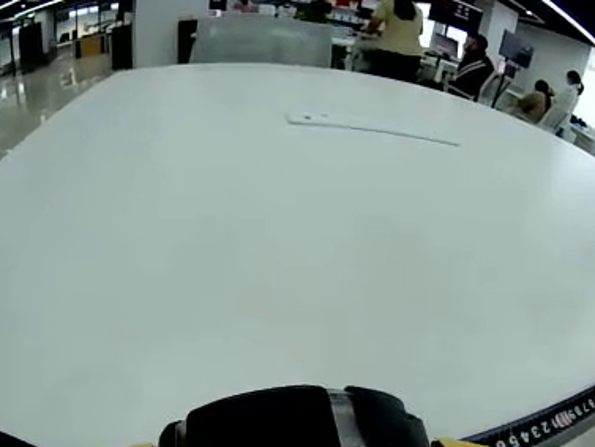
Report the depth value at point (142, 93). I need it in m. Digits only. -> 0.586
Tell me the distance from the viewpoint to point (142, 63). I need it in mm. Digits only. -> 4058
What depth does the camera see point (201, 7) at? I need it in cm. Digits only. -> 397.7
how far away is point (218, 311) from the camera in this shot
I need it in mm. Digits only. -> 186
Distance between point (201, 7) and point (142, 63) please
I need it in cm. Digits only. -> 115.3
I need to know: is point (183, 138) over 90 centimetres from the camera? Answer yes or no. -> No.
